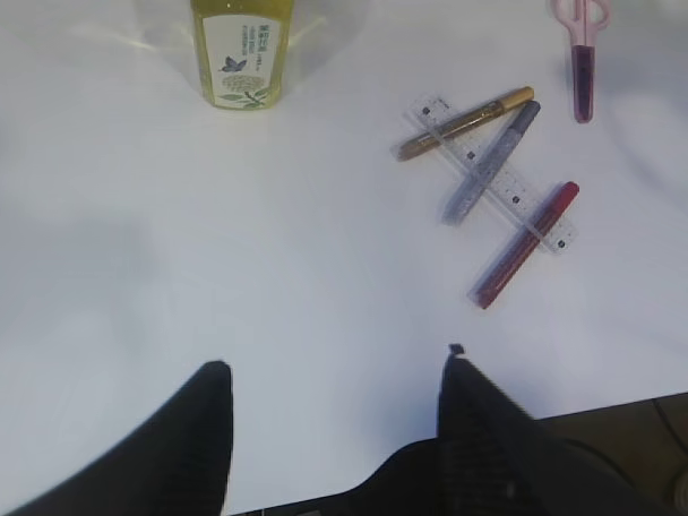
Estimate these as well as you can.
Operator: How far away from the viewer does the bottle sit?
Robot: Approximately 32.5 centimetres.
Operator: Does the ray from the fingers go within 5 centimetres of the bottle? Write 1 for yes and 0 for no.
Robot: 0
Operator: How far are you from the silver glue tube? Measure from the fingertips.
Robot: approx 35.2 centimetres
